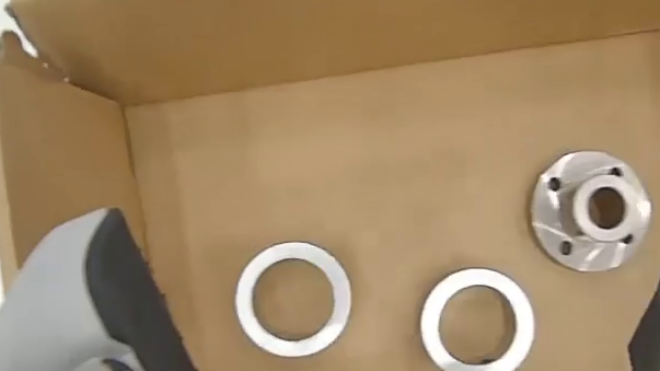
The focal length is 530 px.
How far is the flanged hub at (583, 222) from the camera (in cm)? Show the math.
Actual span ≈ 5.5 cm
Edge pixels: (564, 266), (613, 158)
Span in the image = sqrt((613 - 564)^2 + (266 - 158)^2) = 119 px
Distance = focal length * actual span / span in the image = 530 * 5.5 / 119 = 24.5 cm
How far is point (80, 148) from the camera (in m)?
0.203
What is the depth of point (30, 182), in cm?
17.9
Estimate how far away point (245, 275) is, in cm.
22.5
